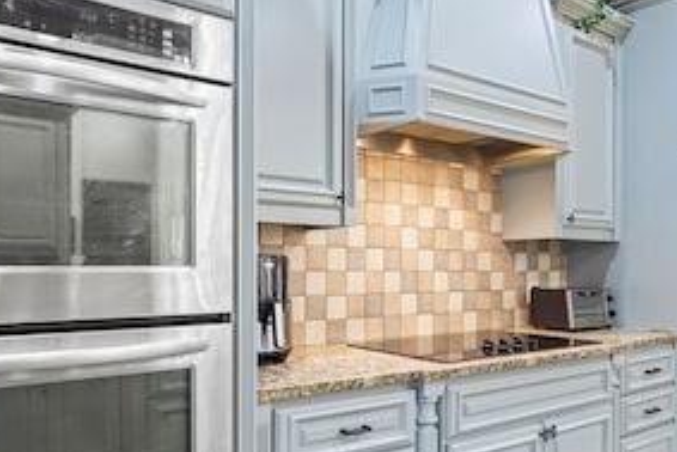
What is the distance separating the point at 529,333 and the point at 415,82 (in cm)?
138

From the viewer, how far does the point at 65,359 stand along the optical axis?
125cm

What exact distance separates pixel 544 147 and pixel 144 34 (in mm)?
1816

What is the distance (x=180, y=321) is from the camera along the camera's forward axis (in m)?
1.42

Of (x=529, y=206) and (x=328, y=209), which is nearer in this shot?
(x=328, y=209)

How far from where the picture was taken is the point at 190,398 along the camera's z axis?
1411 millimetres

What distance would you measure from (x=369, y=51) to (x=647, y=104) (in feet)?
5.29

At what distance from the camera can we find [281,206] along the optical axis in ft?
6.35

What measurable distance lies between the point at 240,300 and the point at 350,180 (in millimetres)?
710

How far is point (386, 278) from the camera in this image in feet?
8.84

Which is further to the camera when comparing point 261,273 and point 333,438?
point 261,273

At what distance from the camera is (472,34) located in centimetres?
241

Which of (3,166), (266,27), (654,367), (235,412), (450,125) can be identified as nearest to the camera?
(3,166)

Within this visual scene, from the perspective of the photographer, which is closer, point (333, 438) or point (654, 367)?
point (333, 438)

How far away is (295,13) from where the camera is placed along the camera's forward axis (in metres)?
1.99

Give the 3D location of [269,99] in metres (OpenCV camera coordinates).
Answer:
(-0.20, -0.37, 1.92)

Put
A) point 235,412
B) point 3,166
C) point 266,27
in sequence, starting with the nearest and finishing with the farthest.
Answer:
point 3,166 < point 235,412 < point 266,27

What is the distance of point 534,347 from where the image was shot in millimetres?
2449

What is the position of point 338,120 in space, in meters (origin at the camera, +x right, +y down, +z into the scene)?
(0.00, -0.33, 2.06)

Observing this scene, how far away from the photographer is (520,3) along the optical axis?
2.59 metres

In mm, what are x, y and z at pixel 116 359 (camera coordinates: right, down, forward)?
(-457, 280, 1308)

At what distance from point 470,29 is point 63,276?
5.67 ft

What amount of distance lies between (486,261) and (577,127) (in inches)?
29.3
